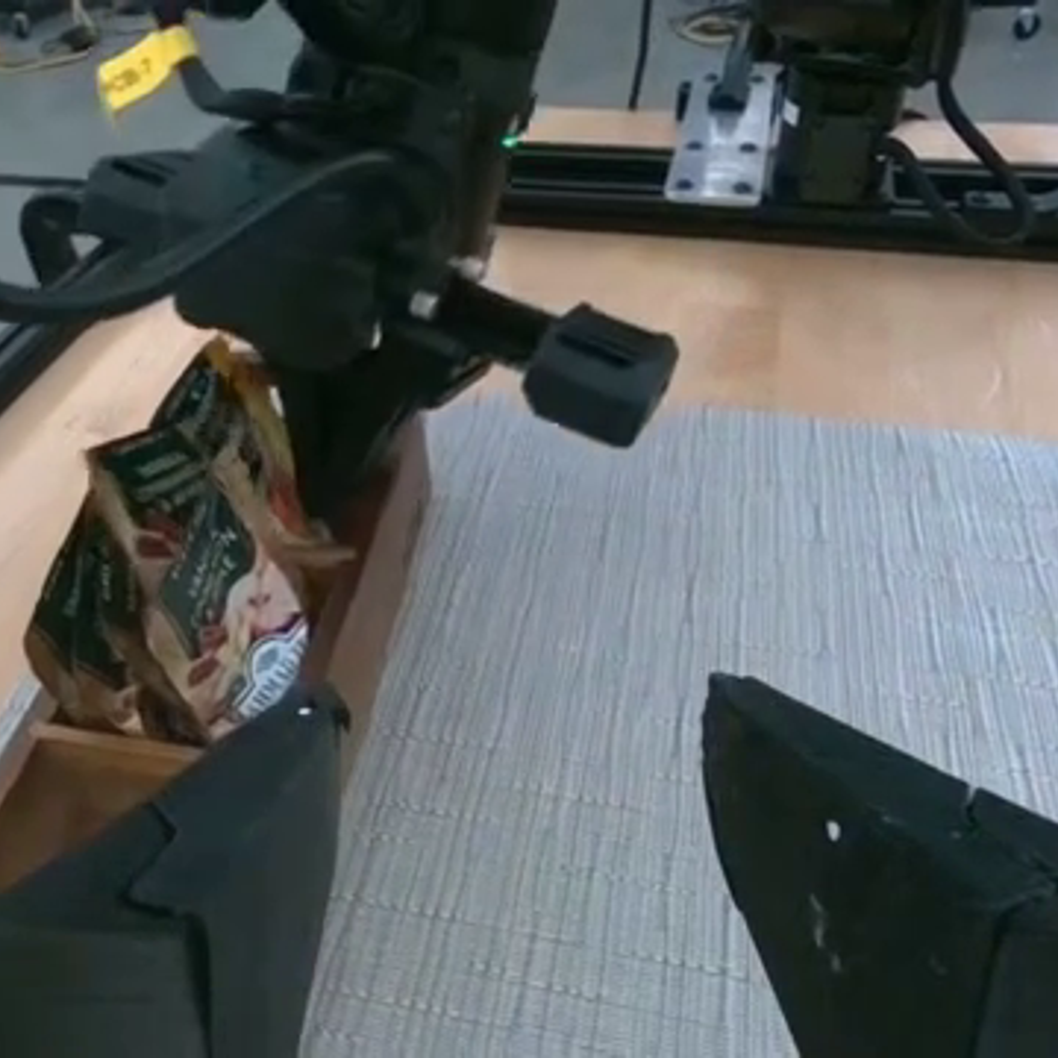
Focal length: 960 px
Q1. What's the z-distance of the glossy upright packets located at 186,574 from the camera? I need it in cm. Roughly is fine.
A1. 24 centimeters

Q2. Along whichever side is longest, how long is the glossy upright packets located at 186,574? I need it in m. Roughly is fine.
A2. 0.11 meters

